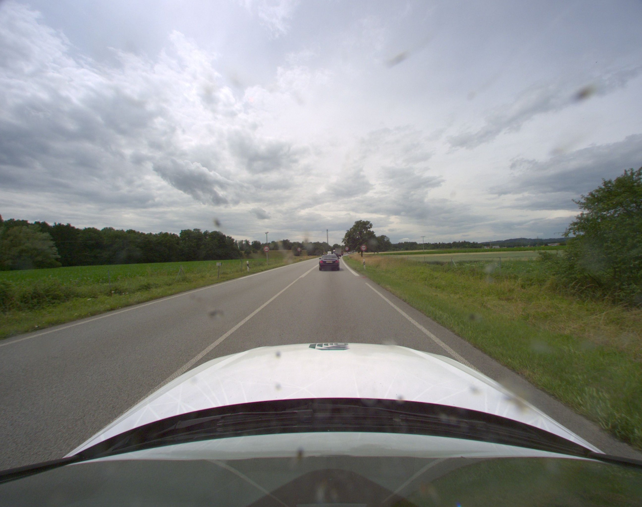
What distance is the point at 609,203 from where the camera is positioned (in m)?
7.26

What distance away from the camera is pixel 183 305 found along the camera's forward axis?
734 cm

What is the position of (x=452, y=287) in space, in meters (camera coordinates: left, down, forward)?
(-6.01, 1.63, 11.32)

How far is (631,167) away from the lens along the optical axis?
7.07m

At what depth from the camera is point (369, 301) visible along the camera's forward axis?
7.48 m

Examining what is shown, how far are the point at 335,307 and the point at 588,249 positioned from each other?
796cm

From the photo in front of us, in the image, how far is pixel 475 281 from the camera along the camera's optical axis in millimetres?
13528

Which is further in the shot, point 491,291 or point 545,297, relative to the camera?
point 491,291

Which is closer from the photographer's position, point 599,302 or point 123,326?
point 123,326

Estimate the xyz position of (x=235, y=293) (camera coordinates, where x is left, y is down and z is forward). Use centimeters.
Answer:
(350, 160, 937)

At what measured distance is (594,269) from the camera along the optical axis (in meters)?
7.05

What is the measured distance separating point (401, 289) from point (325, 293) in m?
2.92

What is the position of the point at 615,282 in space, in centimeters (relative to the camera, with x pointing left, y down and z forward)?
(-878, 92, 728)

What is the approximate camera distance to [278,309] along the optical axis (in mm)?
6545

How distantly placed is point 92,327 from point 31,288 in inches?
298

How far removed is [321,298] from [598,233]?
8986 mm

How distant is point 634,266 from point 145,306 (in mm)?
14470

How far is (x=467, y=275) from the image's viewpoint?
14427 mm

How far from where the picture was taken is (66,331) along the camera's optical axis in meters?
4.93

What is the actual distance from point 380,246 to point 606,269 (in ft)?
218

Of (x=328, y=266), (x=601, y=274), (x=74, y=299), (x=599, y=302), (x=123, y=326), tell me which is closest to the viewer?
(x=123, y=326)

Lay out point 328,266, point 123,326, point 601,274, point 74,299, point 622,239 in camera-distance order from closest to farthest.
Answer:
point 123,326 < point 622,239 < point 601,274 < point 74,299 < point 328,266
